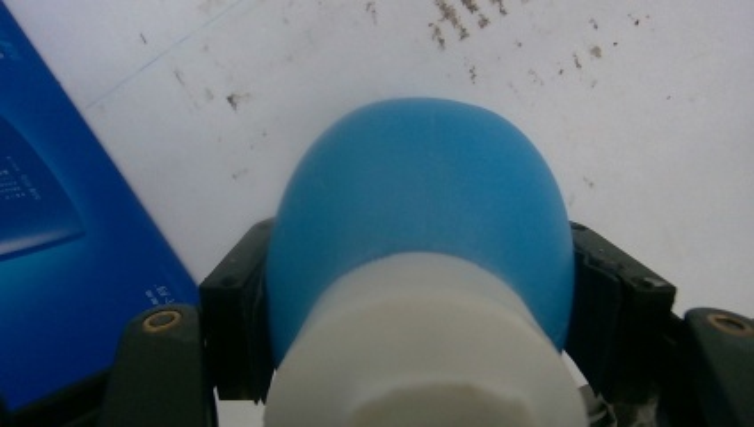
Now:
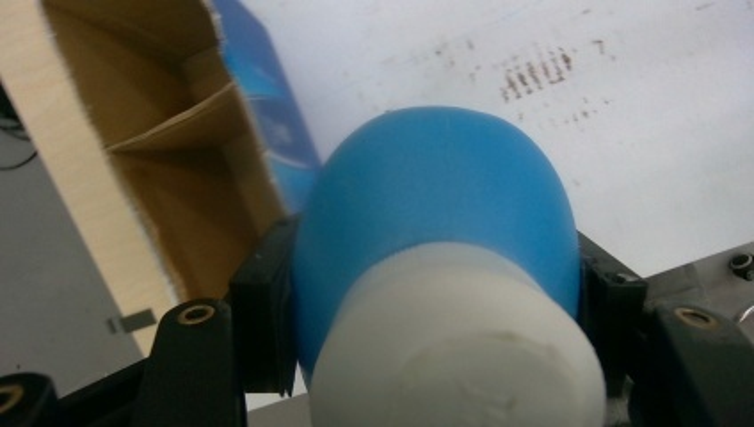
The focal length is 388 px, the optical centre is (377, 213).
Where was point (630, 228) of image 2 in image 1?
[691, 248]
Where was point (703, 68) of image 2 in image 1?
out of view
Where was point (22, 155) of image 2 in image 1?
out of view
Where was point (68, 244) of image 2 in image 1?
hidden
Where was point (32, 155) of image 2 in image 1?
out of view
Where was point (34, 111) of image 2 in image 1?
out of view
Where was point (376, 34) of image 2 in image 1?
out of view
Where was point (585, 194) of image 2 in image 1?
[606, 199]
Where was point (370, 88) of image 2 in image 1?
[193, 57]
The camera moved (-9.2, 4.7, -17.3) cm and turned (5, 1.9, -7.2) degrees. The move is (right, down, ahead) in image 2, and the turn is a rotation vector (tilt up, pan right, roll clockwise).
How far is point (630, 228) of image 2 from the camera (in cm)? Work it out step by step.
Match in image 1: (691, 248)
Lens distortion: small
With the camera's turn undone = (691, 248) rotated by (-5, -1.9, 7.2) degrees = (666, 319)
Shift in y = 319 - 228 = 91 px
Pixels from centre = 319 - 213 = 106 px
Depth = (focal length × move down - pixels from centre × move ahead) / shift = (388 × 4.7 - 106 × (-17.3)) / 91 = (1823.6 - (-1833.8)) / 91 = 3657.4 / 91 = 40.2 cm
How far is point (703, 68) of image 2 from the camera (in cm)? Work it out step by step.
Match in image 1: out of view, so can't triangulate
Estimated depth ≈ 36.9 cm
